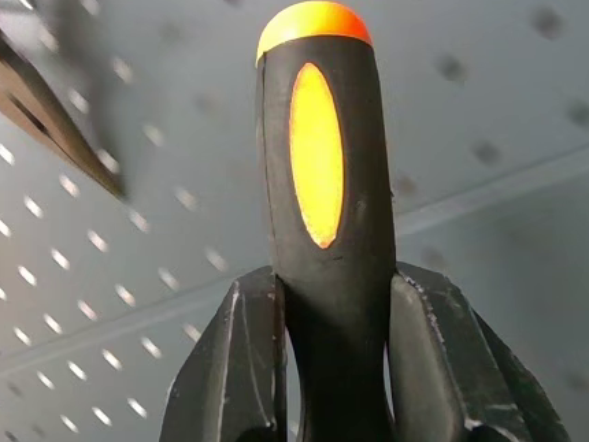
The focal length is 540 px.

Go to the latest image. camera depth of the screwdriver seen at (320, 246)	88mm
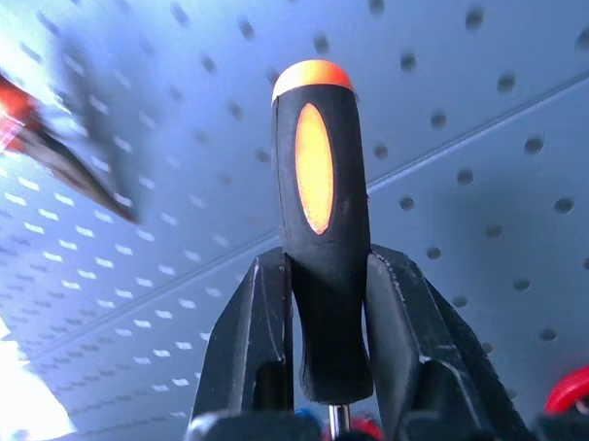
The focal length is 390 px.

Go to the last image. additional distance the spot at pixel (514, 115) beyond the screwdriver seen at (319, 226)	41mm
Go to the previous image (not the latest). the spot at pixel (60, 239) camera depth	219mm
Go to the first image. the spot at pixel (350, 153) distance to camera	89mm
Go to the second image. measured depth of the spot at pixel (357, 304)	90mm
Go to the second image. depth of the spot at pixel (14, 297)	323mm
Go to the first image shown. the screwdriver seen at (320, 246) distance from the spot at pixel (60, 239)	165mm
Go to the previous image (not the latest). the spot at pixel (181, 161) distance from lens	184mm
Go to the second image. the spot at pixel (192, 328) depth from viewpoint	235mm
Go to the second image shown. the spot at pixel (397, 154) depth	150mm
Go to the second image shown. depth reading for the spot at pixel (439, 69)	134mm
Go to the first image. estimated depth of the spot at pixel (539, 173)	140mm
